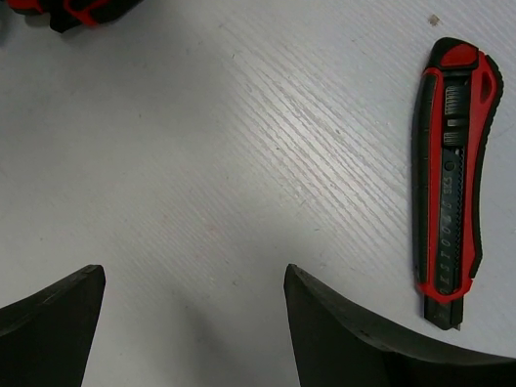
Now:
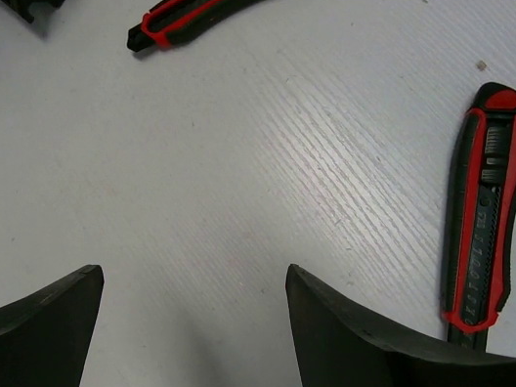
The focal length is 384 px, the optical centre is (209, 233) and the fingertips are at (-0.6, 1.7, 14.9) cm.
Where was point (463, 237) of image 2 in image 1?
[431, 204]
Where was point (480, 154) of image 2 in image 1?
[440, 117]
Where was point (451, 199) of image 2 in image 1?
[415, 167]
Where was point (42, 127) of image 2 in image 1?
out of view
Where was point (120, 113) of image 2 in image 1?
[60, 111]
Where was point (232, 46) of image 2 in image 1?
[170, 25]
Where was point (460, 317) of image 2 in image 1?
[435, 287]
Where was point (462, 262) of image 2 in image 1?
[432, 231]
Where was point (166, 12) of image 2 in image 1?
out of view
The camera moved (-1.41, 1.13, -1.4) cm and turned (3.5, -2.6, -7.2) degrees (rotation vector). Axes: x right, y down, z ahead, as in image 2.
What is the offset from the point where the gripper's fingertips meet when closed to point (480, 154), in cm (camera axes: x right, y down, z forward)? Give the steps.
In image 1: (440, 117)
Lens distortion: small
Without the rotation = (440, 117) rotated by (-3.5, 2.6, 7.2) degrees = (472, 170)
Shift in y = 170 - 154 = 16 px
Pixels from centre = 170 - 233 = -63 px
Depth = (focal length × move down - pixels from centre × move ahead) / shift = (384 × 1.13 - (-63) × (-1.4)) / 16 = (433.92 - 88.2) / 16 = 345.72 / 16 = 21.6 cm
Right of the camera ≈ 15.5 cm
Down from the camera ≈ -4.5 cm
From the fingertips = (right, down, depth) - fingertips = (15.5, -4.5, 21.6) - (-0.6, 1.7, 14.9) = (16.1, -6.2, 6.7) cm
Between the fingers? no
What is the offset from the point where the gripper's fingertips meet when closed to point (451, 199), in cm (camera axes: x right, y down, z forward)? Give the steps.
In image 1: (415, 167)
Lens distortion: small
Without the rotation = (415, 167) rotated by (-3.5, 2.6, 7.2) degrees = (442, 217)
Shift in y = 217 - 199 = 18 px
Pixels from centre = 217 - 233 = -16 px
Depth = (focal length × move down - pixels from centre × move ahead) / shift = (384 × 1.13 - (-16) × (-1.4)) / 18 = (433.92 - 22.4) / 18 = 411.52 / 18 = 22.9 cm
Right of the camera ≈ 14.6 cm
Down from the camera ≈ -2.0 cm
From the fingertips = (right, down, depth) - fingertips = (14.6, -2.0, 22.9) - (-0.6, 1.7, 14.9) = (15.2, -3.7, 8.0) cm
Between the fingers? no
